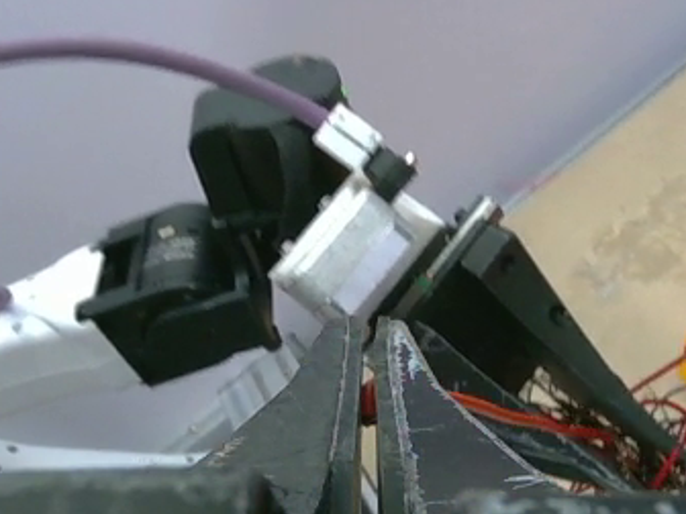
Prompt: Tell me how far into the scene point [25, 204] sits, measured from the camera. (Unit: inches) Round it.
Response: 27 inches

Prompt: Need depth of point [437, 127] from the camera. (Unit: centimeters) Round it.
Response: 80 centimeters

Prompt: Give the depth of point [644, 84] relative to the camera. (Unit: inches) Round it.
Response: 34 inches

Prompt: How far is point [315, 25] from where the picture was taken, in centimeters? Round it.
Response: 71 centimeters

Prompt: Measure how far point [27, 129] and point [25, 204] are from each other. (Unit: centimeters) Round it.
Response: 7 centimeters

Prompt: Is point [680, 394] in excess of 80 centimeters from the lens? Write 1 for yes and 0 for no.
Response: 0

